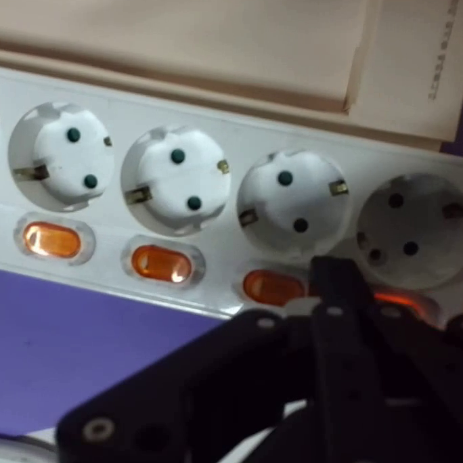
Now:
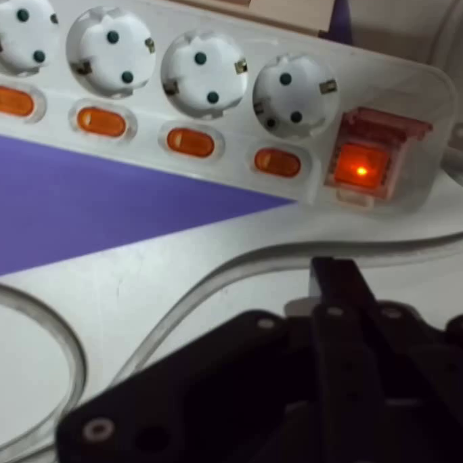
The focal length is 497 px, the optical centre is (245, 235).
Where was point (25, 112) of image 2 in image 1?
[70, 253]
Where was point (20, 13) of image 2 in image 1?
[70, 132]
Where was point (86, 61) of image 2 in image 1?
[145, 186]
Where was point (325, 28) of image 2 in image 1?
[450, 138]
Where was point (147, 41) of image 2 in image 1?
[221, 163]
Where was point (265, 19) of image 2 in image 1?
[370, 130]
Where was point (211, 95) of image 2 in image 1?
[299, 223]
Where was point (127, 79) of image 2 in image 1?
[194, 205]
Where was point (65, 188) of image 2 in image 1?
[118, 329]
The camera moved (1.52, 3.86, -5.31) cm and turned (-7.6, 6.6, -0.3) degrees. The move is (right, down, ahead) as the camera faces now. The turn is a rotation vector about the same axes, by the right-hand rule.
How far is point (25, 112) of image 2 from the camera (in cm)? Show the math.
Match in image 1: (70, 253)
Lens distortion: small
Corrected for the turn = (70, 253) rotated by (7.6, -6.6, 0.3) degrees = (2, 185)
Disparity in y = 185 − 112 = 73 px
Pixels from centre = 185 − 235 = -50 px
Depth = (focal length × move down − pixels from centre × move ahead) / disparity = (497 × 3.86 − (-50) × (-5.31)) / 73 = (1918.42 − 265.5) / 73 = 1652.92 / 73 = 22.6 cm
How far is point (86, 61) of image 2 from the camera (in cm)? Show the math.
Match in image 1: (145, 186)
Lens distortion: small
Corrected for the turn = (145, 186) rotated by (7.6, -6.6, 0.3) degrees = (81, 115)
Disparity in y = 115 − 61 = 54 px
Pixels from centre = 115 − 235 = -120 px
Depth = (focal length × move down − pixels from centre × move ahead) / disparity = (497 × 3.86 − (-120) × (-5.31)) / 54 = (1918.42 − 637.2) / 54 = 1281.22 / 54 = 23.7 cm
